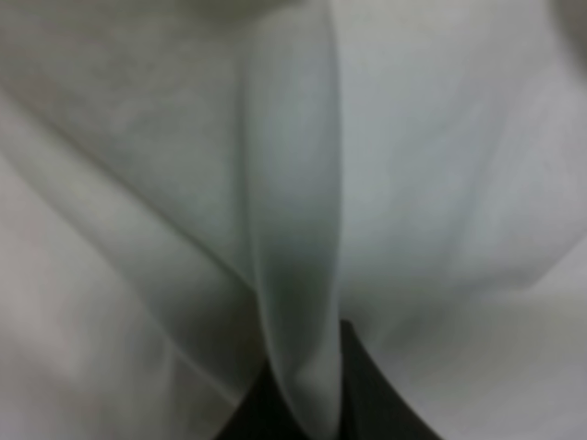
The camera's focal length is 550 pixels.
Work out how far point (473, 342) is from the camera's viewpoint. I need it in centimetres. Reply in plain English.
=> Point (473, 342) sits 14.4 centimetres from the camera.
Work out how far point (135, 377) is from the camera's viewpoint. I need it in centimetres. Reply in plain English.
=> Point (135, 377) sits 12.7 centimetres from the camera.
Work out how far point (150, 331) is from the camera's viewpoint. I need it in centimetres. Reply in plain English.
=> Point (150, 331) sits 12.6 centimetres from the camera.
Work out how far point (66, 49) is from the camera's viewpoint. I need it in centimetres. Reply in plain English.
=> Point (66, 49) sits 10.7 centimetres from the camera.
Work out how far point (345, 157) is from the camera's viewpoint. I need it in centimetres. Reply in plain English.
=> Point (345, 157) sits 12.5 centimetres from the camera.
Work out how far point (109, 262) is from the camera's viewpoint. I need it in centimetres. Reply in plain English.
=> Point (109, 262) sits 12.1 centimetres from the camera.
